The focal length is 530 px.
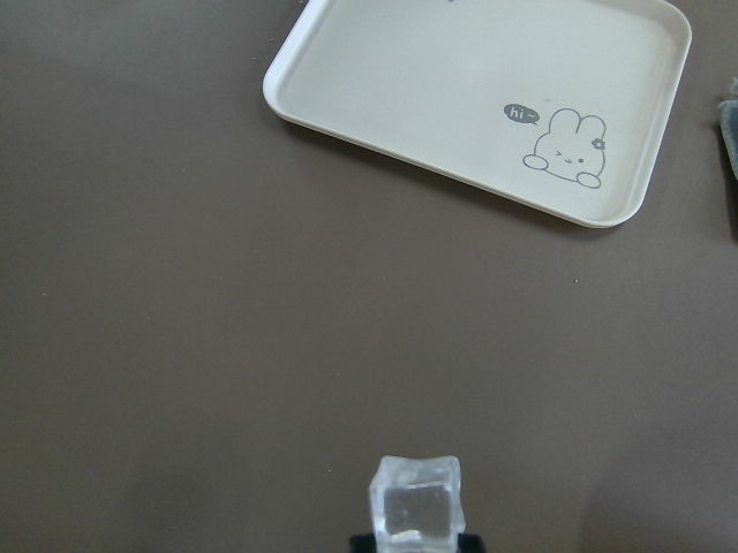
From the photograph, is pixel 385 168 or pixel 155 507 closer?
pixel 155 507

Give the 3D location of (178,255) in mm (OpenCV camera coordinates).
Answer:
(-145, -15, 402)

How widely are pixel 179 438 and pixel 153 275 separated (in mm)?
121

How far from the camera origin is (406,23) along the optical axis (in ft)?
1.52

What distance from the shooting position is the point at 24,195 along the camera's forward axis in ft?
1.40

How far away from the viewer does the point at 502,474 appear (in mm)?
340

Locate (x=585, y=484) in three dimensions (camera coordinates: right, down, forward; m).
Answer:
(0.135, 0.132, 0.336)

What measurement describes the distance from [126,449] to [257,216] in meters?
0.19

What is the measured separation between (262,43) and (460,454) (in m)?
0.37

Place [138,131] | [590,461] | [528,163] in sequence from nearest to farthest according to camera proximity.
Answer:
[590,461] < [528,163] < [138,131]

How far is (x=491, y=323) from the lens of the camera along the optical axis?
37.3 centimetres

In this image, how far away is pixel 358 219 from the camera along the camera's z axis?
40.4 centimetres

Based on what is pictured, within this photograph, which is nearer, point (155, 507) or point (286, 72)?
point (155, 507)

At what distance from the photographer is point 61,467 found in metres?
0.35

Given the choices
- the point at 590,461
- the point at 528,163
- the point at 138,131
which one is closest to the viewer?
the point at 590,461

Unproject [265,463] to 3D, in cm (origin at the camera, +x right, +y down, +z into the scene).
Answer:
(-6.8, 12.4, 34.9)

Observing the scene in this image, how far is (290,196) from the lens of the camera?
41.4 centimetres

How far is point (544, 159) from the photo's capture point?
41.1 centimetres

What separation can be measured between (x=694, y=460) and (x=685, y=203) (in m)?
0.18

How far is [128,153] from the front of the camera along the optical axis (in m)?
0.43

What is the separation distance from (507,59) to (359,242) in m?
0.20

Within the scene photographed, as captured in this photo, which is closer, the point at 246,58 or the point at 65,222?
the point at 65,222

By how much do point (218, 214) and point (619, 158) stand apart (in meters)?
0.31
